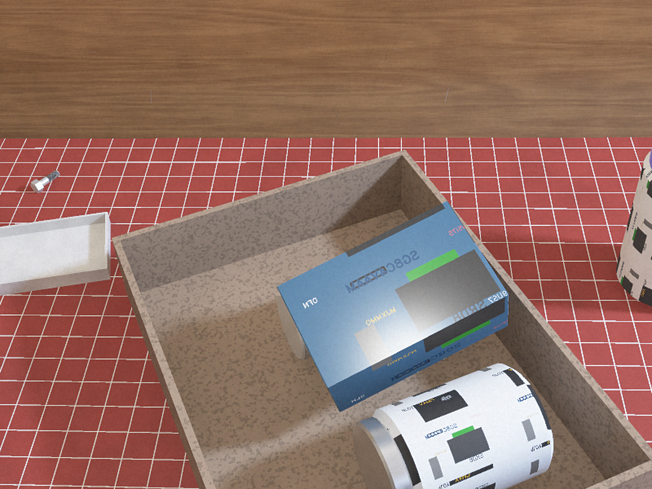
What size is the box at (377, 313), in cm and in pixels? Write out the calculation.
Physical size ≈ 15.1 cm
Edges: (308, 349), (485, 259)
Size in the image = √((485 - 308)² + (349 - 259)²) = 199 px
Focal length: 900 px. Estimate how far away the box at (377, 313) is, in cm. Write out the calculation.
Depth = focal length · physical size / size in the image = 900 · 15.1 / 199 = 68.3 cm
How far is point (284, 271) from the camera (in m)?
0.882
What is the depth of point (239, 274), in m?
0.882
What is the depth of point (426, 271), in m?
0.687
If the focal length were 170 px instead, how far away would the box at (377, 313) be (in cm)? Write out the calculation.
Depth = focal length · physical size / size in the image = 170 · 15.1 / 199 = 12.9 cm
